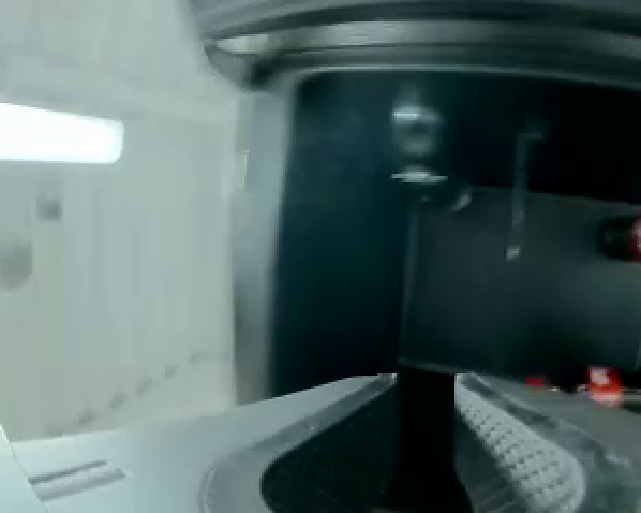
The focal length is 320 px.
the point at (181, 277) or the point at (144, 54) farther away: the point at (181, 277)
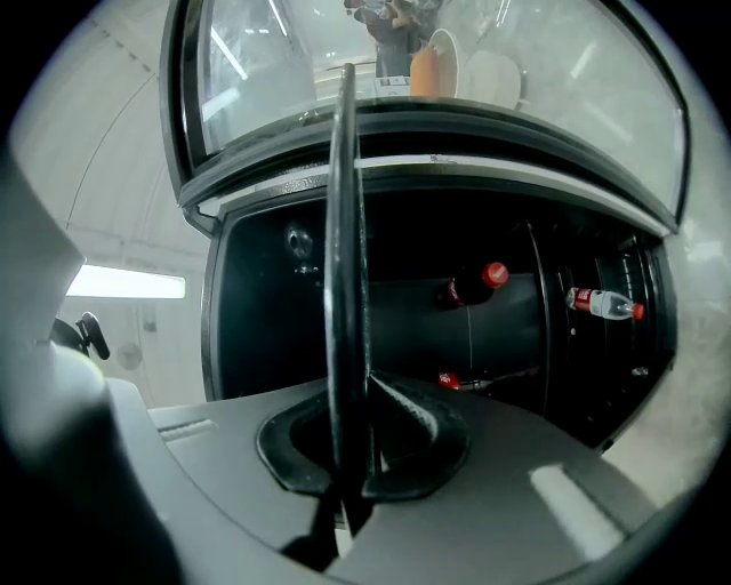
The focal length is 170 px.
the point at (218, 369) or the shelf at (491, 325) farther away: the shelf at (491, 325)
